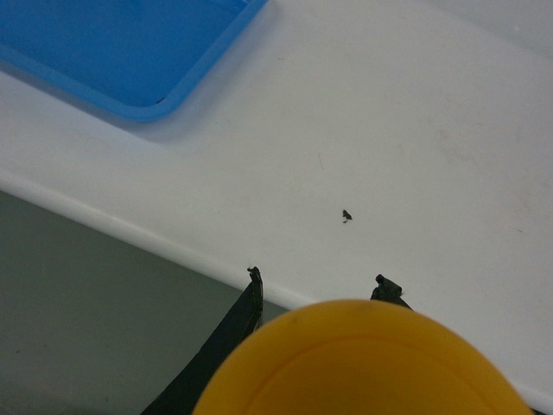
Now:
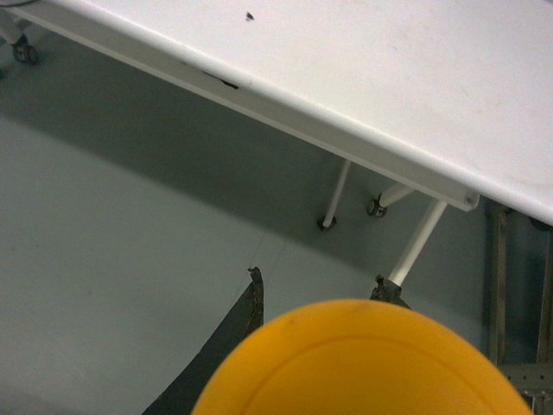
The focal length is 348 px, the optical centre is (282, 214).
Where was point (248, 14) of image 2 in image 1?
[343, 210]
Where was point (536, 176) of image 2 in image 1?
out of view
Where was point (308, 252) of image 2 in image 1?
hidden
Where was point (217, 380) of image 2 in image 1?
on the gripper
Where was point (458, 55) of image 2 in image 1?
out of view
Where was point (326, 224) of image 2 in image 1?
hidden
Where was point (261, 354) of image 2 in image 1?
moved
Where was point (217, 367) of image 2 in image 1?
on the gripper
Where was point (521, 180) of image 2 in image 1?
out of view
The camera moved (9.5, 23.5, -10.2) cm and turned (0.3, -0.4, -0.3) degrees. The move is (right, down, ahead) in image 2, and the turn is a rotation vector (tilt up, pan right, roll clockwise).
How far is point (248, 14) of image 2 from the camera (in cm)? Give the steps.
In image 1: (343, 210)
Lens distortion: small
With the camera's turn undone = (343, 210) rotated by (-0.3, 0.4, 0.3) degrees = (346, 212)
Disparity in y = 212 - 14 = 198 px
Pixels from centre = 212 - 214 = -2 px
Depth = (focal length · move down - pixels from centre · move ahead) / disparity = (348 · 23.5 - (-2) · (-10.2)) / 198 = (8178 - 20.4) / 198 = 8157.6 / 198 = 41.2 cm
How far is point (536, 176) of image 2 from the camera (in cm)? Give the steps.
In image 1: out of view, so can't triangulate
Depth by eye ≈ 40.3 cm
